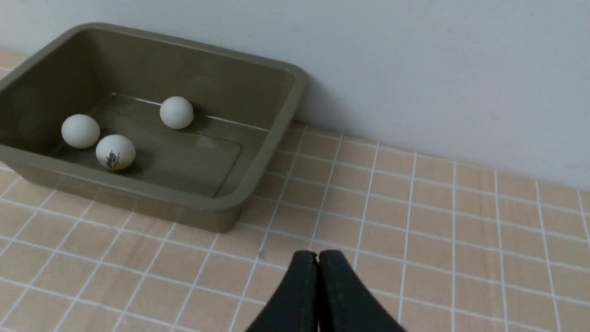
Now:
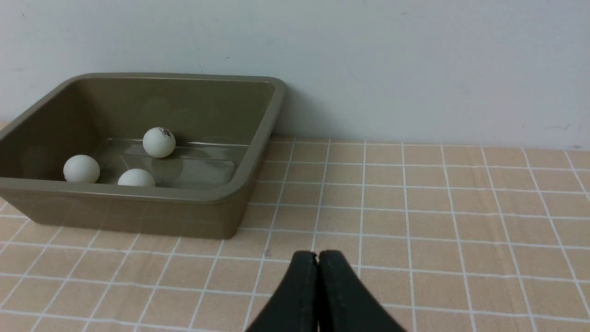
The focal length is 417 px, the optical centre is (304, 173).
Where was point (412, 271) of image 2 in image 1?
[403, 300]
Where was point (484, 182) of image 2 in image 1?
[491, 212]
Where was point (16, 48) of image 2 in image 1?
out of view
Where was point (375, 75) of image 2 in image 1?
[402, 81]
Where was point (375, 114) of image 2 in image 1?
[394, 119]
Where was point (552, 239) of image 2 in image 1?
[547, 287]
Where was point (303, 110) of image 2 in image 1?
[320, 101]
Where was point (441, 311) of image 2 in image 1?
out of view
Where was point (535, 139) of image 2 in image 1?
[551, 173]
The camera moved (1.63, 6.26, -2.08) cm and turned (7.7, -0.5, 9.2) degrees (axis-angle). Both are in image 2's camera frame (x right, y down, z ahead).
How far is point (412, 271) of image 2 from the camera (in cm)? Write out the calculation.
Same point in image 1: (403, 300)
Lens distortion: small
With the camera's turn undone = (403, 300) rotated by (-7.7, 0.5, -9.2) degrees = (437, 345)
Disparity in y = 345 - 271 = 74 px
Pixels from centre = 345 - 173 = 172 px
Depth = (focal length * move down - pixels from centre * move ahead) / disparity = (417 * 6.26 - 172 * (-2.08)) / 74 = (2610.42 - (-357.76)) / 74 = 2968.18 / 74 = 40.1 cm
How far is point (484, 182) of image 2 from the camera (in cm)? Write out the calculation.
Same point in image 1: (491, 212)
Lens distortion: small
With the camera's turn undone = (491, 212) rotated by (-7.7, 0.5, -9.2) degrees = (507, 238)
Disparity in y = 238 - 182 = 56 px
Pixels from centre = 238 - 173 = 65 px
Depth = (focal length * move down - pixels from centre * move ahead) / disparity = (417 * 6.26 - 65 * (-2.08)) / 56 = (2610.42 - (-135.2)) / 56 = 2745.62 / 56 = 49.0 cm
